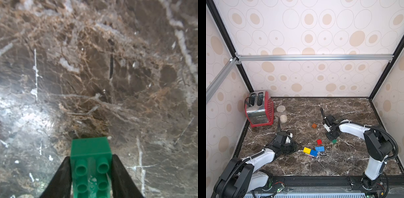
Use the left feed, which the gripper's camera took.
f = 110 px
<question>offset fingertips→the green brick located at (91,150), gripper frame, all three axes
(Unit: inches)</question>
<answer>left 0.0in; up 0.6in; back 0.1in</answer>
